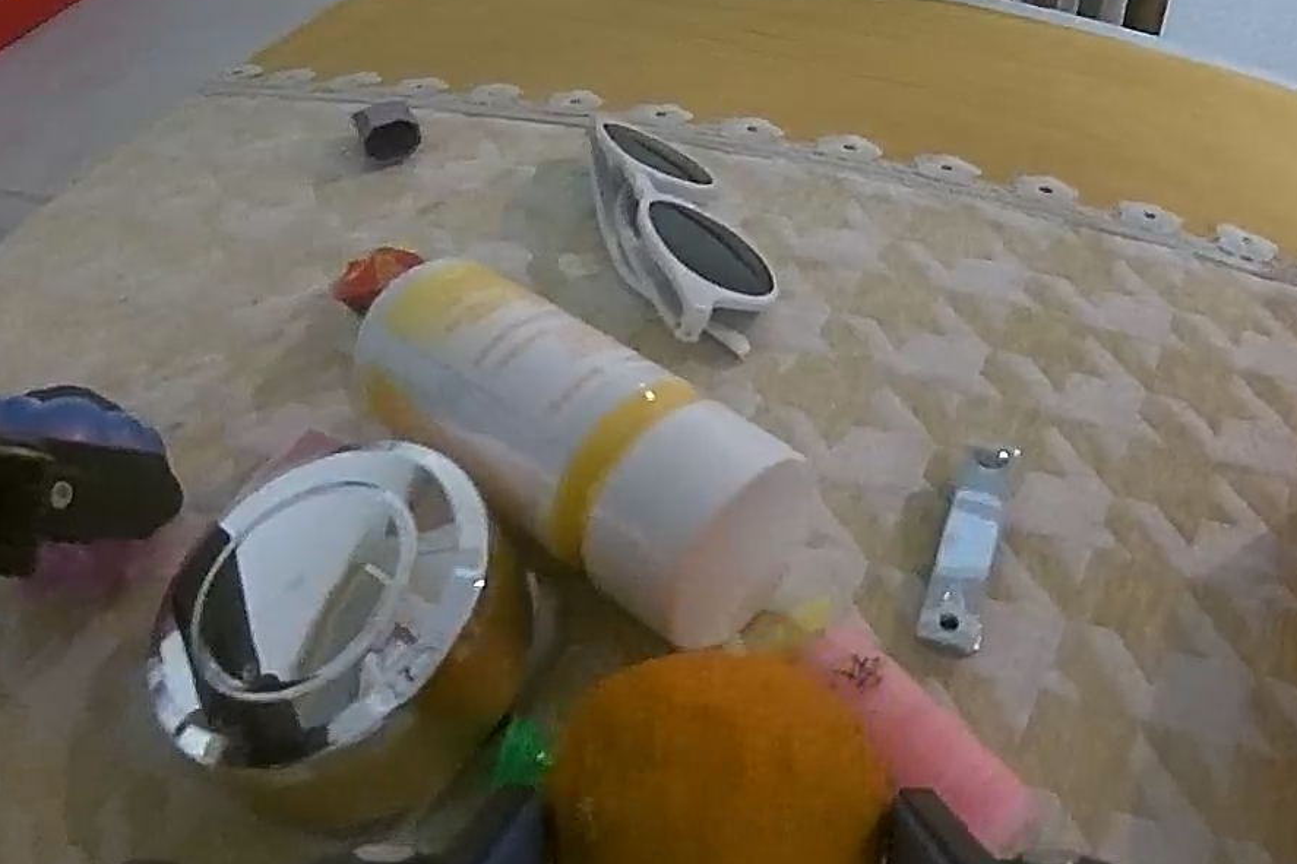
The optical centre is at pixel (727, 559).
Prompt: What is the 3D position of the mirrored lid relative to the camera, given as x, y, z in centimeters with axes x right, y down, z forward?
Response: (-6.7, 1.0, 18.2)

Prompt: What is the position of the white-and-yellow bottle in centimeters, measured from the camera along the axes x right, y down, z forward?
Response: (-2.8, -2.3, 20.2)

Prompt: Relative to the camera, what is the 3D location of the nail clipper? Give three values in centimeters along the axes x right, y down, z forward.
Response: (5.2, -0.1, 22.8)

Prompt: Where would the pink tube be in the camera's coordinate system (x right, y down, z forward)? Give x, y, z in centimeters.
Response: (3.9, 3.1, 19.1)

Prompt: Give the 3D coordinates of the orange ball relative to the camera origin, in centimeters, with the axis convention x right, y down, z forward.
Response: (0.0, 3.1, 12.6)

